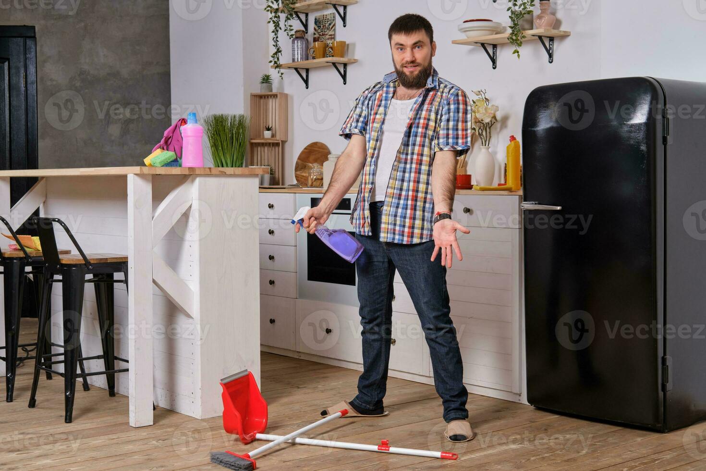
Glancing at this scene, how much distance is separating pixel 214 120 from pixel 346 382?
2.05 metres

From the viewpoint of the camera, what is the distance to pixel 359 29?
496 cm

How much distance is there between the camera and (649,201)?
3006 mm

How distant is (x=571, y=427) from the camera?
3170mm

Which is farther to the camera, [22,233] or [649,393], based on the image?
[22,233]

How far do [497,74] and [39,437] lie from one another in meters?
2.80

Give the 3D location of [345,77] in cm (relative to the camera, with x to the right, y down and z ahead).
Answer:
(-5, -102, 506)

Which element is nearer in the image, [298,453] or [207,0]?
[298,453]

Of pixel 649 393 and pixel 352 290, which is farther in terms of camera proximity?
pixel 352 290

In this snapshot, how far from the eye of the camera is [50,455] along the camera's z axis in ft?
9.25

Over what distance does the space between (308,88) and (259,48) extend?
48 cm

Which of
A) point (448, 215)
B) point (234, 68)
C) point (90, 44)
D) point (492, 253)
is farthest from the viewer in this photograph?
point (90, 44)

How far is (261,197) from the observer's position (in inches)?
188

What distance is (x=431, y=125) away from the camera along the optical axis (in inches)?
120

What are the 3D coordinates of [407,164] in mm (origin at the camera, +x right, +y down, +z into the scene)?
(212, -277, 3072)

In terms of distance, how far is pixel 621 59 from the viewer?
12.0ft

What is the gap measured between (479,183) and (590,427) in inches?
53.5

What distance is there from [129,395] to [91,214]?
1.25 m

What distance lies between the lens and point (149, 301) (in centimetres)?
317

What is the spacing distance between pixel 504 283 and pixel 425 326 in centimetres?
71

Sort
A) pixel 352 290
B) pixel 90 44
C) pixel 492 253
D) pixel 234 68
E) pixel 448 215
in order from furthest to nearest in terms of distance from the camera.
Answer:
pixel 90 44
pixel 234 68
pixel 352 290
pixel 492 253
pixel 448 215

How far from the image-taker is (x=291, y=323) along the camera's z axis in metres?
4.68

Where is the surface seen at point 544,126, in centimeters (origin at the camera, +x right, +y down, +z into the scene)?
(81, -46, 331)
